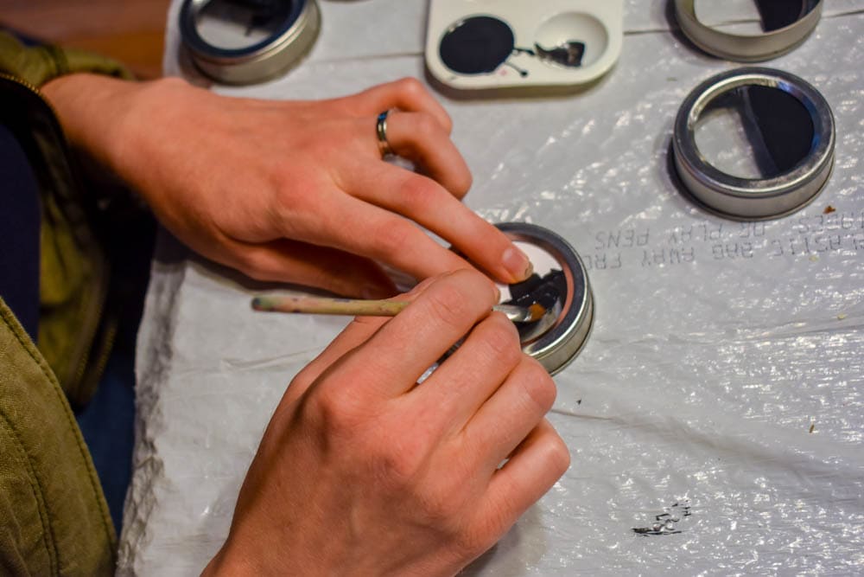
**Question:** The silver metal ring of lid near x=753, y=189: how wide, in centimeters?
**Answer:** 7.3 centimetres

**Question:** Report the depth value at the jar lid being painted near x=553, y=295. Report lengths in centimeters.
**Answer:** 58.4 centimetres

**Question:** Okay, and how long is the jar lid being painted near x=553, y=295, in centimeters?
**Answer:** 6.6 centimetres

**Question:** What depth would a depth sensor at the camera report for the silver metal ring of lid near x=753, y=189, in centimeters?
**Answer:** 57.5 centimetres

